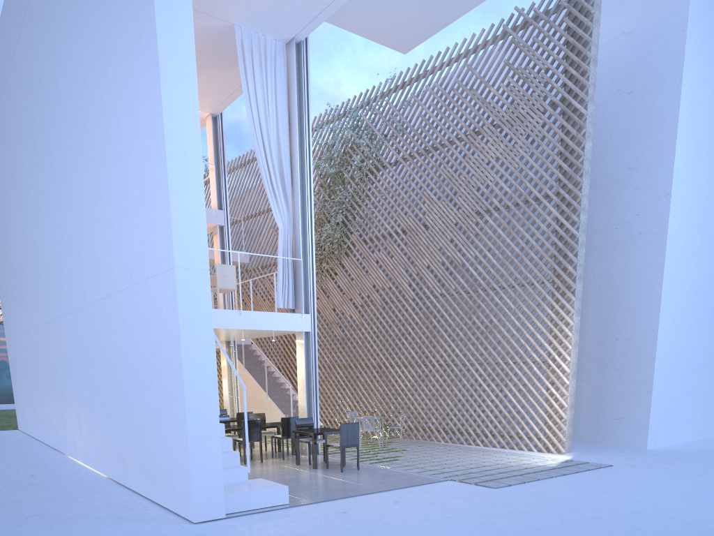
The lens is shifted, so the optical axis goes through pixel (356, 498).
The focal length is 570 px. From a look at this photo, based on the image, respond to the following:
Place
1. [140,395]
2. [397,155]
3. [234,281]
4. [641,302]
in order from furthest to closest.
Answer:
1. [397,155]
2. [641,302]
3. [234,281]
4. [140,395]

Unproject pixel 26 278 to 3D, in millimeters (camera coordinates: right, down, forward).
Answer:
(-3855, -2570, 6684)

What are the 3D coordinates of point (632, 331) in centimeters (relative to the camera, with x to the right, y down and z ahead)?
(289, -176, 604)

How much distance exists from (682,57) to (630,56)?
560 mm

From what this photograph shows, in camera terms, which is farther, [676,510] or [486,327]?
[486,327]

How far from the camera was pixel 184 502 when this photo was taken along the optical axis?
133 inches

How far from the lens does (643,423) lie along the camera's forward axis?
6.07m

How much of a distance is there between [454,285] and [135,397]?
3.97 m

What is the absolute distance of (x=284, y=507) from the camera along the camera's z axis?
3.65 m

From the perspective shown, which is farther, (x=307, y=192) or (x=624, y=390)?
(x=624, y=390)

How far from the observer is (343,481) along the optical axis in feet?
14.7

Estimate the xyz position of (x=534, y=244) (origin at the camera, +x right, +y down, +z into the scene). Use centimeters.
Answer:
(174, -249, 562)

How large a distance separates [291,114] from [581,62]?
2.61m

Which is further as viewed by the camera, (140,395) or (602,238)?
(602,238)

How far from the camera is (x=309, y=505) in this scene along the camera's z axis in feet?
12.2

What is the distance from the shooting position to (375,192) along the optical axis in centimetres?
700

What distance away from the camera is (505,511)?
3.49 metres

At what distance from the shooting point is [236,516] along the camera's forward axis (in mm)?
3459

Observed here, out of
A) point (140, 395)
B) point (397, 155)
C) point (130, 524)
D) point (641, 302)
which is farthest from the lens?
point (397, 155)

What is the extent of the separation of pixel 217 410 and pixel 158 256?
2.91ft

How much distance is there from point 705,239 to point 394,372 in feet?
11.9

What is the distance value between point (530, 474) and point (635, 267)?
2900mm

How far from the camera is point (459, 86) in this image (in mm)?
6020
